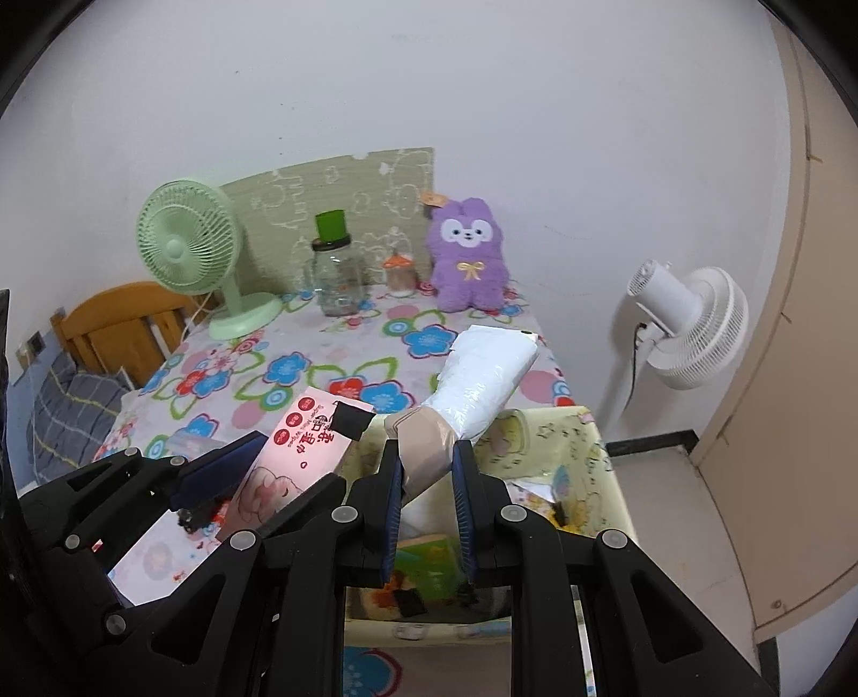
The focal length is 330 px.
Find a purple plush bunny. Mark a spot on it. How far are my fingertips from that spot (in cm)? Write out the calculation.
Where the fingertips would meet: pixel (429, 458), depth: about 12.9 cm
Purple plush bunny: pixel (463, 241), depth: about 53.2 cm
Forward = object depth - fingertip depth = 53.2 - 12.9 = 40.3 cm
Right of the fingertips: about 6.1 cm
Down from the fingertips: about -25.2 cm
Total distance = sqrt(forward^2 + right^2 + down^2) = sqrt(40.3^2 + 6.1^2 + (-25.2)^2) = 47.9 cm
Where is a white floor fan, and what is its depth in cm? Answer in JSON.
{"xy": [695, 332], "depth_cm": 48.5}
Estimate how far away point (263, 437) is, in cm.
14.0
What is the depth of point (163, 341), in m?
0.762
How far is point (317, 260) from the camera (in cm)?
52.2
